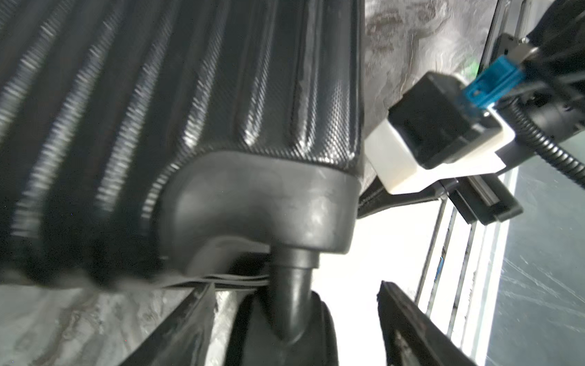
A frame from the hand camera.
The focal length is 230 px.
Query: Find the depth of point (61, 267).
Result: 8.4 cm
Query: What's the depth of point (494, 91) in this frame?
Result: 9.1 cm
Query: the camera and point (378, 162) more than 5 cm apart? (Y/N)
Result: Y
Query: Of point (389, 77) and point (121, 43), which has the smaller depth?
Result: point (121, 43)
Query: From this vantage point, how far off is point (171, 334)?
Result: 7.1 cm
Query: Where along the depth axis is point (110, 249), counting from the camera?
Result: 8.2 cm
